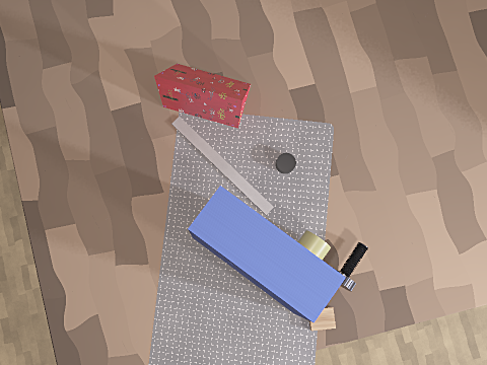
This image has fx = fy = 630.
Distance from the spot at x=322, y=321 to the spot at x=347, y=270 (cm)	9
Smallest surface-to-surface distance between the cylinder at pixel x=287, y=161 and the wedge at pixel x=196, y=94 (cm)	9
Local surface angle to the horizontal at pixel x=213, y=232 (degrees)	0
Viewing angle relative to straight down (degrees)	9
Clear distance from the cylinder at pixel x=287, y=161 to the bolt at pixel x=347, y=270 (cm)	16
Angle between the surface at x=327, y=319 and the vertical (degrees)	90
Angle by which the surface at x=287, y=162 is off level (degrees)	0
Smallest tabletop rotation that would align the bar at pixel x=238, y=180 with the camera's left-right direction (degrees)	44
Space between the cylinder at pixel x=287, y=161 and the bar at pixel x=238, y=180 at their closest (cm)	5
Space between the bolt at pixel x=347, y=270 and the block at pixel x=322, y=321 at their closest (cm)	4
